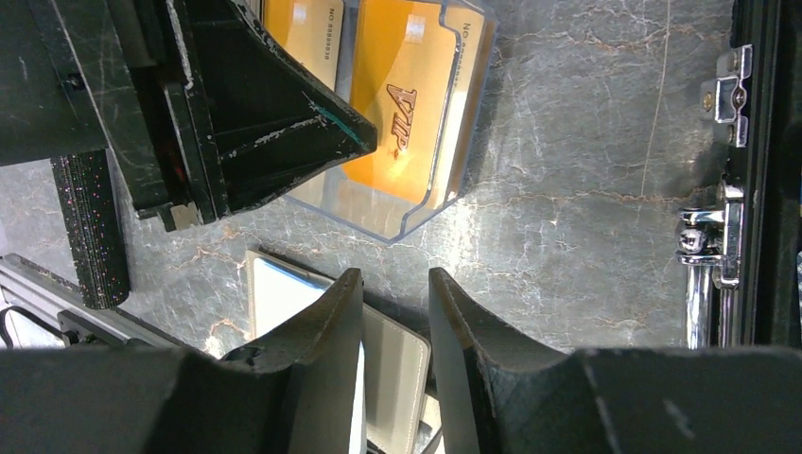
Moving straight along its axis, the tool tip reaches the level of the orange-gold credit card located at (x=405, y=54) after 9.1 centimetres.
Lining my fingers up with the orange-gold credit card located at (x=405, y=54) takes a sideways move of 0.4 centimetres right.
